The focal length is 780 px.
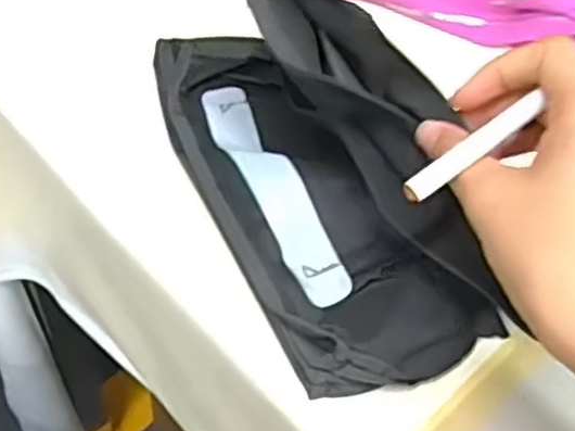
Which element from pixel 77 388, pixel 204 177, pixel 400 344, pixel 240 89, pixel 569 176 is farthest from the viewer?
pixel 77 388

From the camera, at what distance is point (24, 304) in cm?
76.9

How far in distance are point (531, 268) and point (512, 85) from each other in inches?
3.39

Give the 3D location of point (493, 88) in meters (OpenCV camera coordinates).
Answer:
(0.085, -0.053, 0.327)

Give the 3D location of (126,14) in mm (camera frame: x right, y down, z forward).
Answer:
(-126, -157, 602)

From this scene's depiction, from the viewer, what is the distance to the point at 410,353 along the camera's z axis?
1.232 ft

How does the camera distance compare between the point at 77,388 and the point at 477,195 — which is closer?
the point at 477,195

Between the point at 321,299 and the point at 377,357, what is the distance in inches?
1.61

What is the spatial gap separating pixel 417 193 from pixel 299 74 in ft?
0.384

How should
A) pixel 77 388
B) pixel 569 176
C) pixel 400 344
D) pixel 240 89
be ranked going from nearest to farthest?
pixel 569 176, pixel 400 344, pixel 240 89, pixel 77 388

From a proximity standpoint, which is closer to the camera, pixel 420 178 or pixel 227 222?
pixel 420 178

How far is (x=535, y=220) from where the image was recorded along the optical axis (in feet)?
0.925

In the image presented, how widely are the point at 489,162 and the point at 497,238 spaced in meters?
0.034

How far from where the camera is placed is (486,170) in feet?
1.002

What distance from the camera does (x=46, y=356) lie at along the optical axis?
83.2 centimetres

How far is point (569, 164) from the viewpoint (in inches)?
11.10

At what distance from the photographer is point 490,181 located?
11.84 inches

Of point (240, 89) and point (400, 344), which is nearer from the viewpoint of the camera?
point (400, 344)

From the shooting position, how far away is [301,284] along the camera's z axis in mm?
392

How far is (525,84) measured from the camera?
320 mm

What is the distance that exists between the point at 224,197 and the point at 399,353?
11.9cm

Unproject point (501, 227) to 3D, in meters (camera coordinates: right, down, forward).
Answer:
(0.078, 0.004, 0.288)

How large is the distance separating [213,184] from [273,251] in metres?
0.052
